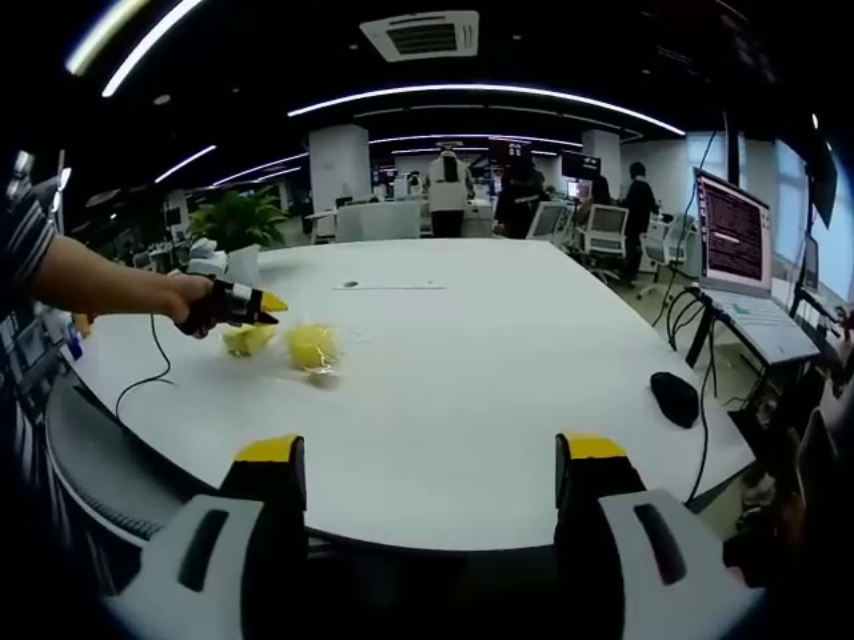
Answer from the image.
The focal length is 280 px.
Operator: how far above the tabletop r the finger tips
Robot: approx. 133 mm
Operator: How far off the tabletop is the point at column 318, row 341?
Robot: approx. 35 mm
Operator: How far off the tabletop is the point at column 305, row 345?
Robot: approx. 34 mm
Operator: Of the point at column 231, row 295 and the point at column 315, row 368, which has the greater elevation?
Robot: the point at column 231, row 295
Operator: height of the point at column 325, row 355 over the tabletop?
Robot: approx. 17 mm
